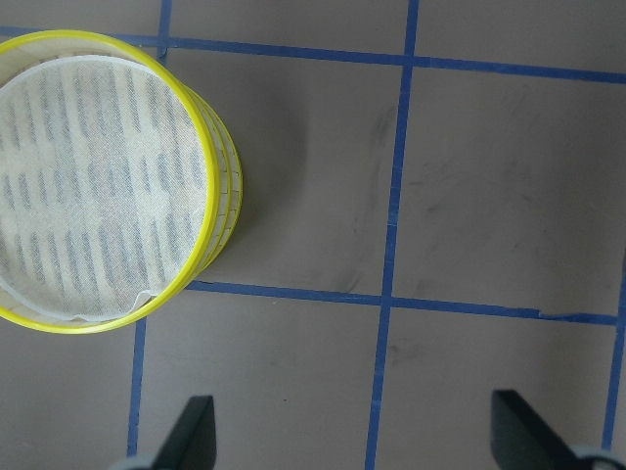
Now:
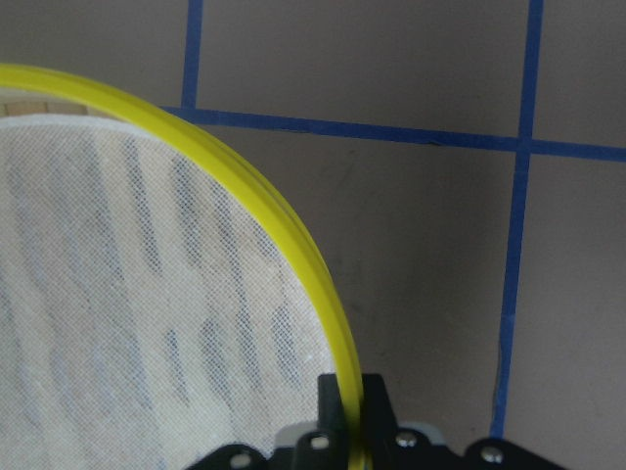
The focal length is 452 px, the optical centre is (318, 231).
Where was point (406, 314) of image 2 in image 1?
[563, 201]
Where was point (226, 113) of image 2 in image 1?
[437, 58]
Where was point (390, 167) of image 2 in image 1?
[552, 96]
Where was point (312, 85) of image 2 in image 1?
[498, 38]
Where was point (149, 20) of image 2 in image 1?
out of view
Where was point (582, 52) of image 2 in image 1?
out of view
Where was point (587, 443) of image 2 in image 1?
out of view
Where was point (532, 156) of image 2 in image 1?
out of view
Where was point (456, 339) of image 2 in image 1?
[598, 219]
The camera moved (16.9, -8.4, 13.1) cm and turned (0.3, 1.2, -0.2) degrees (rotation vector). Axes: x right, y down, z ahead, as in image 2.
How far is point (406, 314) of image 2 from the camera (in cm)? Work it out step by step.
Same point in image 1: (563, 201)
Lens distortion: small
With the camera's turn undone = (563, 201) rotated by (-0.3, -1.2, 0.2) degrees = (551, 205)
Shift in x = 551 − 406 = 145 px
Pixels from centre = 551 − 318 = 233 px
Depth = (focal length × move right − pixels from centre × move ahead) / shift = (452 × 16.9 − 233 × 13.1) / 145 = (7638.8 − 3052.3) / 145 = 4586.5 / 145 = 31.6 cm
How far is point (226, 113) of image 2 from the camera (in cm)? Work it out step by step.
Same point in image 1: (437, 58)
Lens distortion: small
With the camera's turn undone = (437, 58) rotated by (-0.3, -1.2, 0.2) degrees = (427, 62)
Shift in x = 427 − 226 = 201 px
Pixels from centre = 427 − 318 = 109 px
Depth = (focal length × move right − pixels from centre × move ahead) / shift = (452 × 16.9 − 109 × 13.1) / 201 = (7638.8 − 1427.9) / 201 = 6210.9 / 201 = 30.9 cm
